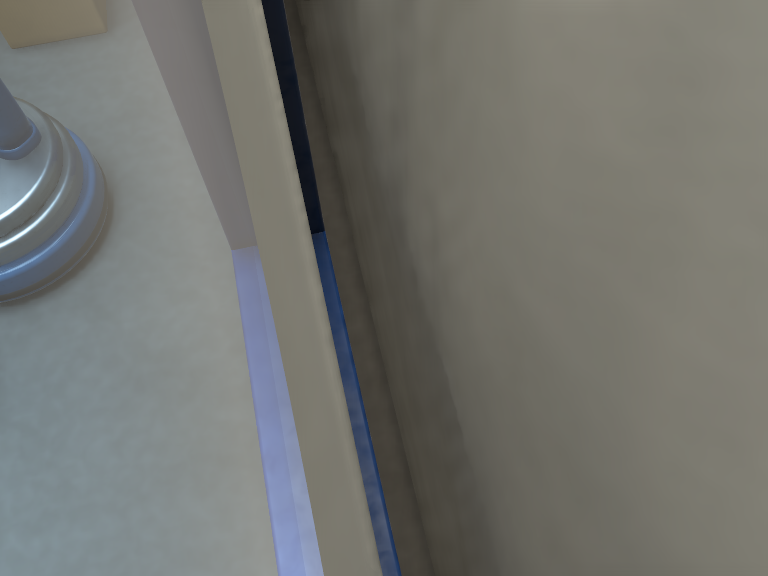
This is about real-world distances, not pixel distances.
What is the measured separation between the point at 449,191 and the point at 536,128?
0.248 meters

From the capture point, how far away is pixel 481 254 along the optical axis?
0.539 m

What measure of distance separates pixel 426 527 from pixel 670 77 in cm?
159.7

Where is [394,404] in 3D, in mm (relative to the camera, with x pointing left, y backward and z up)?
(-28, -1921, -305)

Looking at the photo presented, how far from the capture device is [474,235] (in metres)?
0.549

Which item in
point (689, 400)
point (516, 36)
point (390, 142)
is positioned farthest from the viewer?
point (390, 142)

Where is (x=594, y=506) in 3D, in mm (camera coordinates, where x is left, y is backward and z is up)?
(-114, -396, -118)

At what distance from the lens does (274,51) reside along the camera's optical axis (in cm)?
71.3

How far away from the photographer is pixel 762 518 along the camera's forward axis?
0.748 feet

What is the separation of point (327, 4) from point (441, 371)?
2.752 ft

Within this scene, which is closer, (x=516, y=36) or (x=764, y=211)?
(x=764, y=211)

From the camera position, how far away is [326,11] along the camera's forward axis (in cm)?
145.4

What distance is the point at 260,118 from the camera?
4.1 centimetres

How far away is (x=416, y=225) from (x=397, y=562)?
37.1 centimetres

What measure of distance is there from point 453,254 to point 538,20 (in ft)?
1.096

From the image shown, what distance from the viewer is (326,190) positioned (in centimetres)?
230.7

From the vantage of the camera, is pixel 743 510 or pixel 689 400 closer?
pixel 743 510

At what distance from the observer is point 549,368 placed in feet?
1.398

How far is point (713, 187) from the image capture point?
21.6 centimetres

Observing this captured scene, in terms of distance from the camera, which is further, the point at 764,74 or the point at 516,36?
the point at 516,36

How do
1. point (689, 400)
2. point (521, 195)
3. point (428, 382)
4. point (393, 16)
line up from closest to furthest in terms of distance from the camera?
point (689, 400) → point (521, 195) → point (393, 16) → point (428, 382)

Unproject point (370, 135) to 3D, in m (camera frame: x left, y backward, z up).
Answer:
(0.021, -1.126, 0.234)

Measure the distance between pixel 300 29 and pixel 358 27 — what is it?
1794 millimetres
